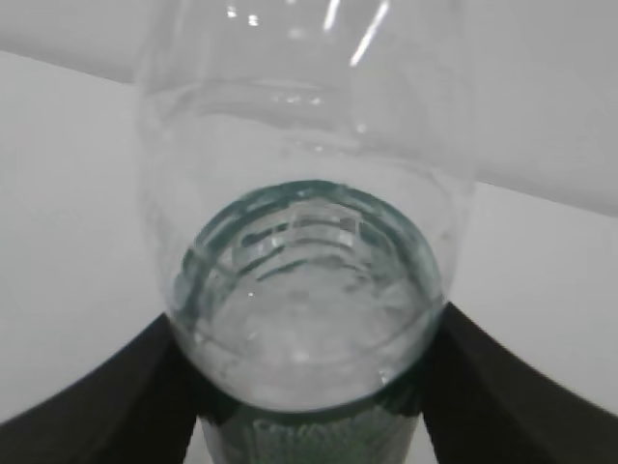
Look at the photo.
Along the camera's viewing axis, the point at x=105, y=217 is 10.4 in out.
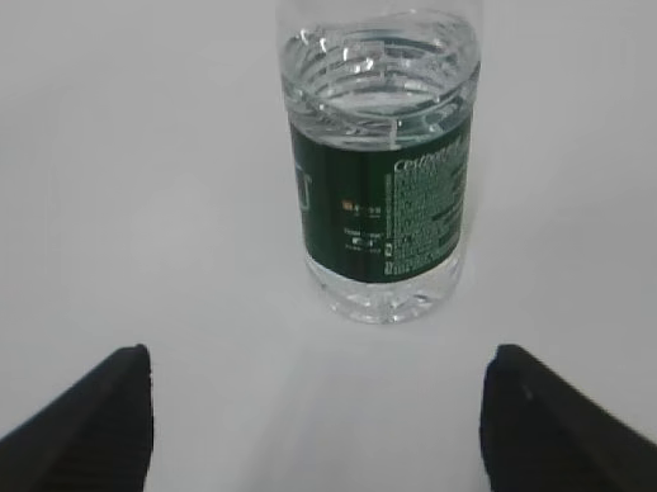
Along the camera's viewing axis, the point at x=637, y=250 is 9.7 in out.
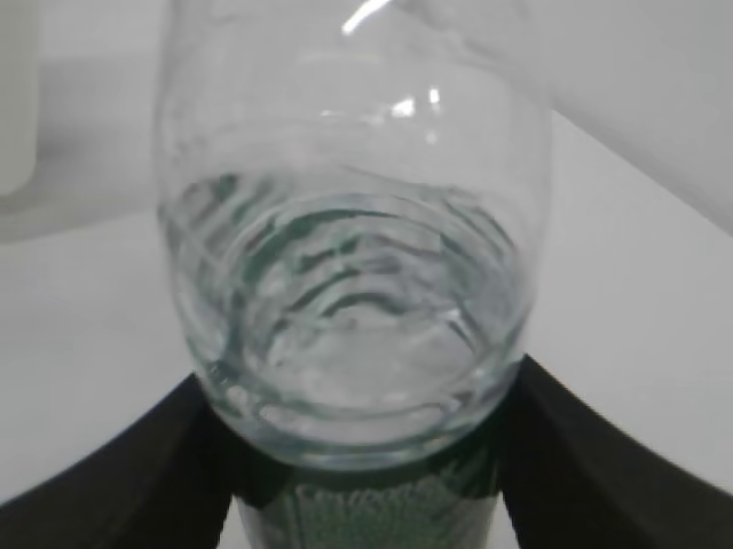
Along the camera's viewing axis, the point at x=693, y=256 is 14.3 in out.
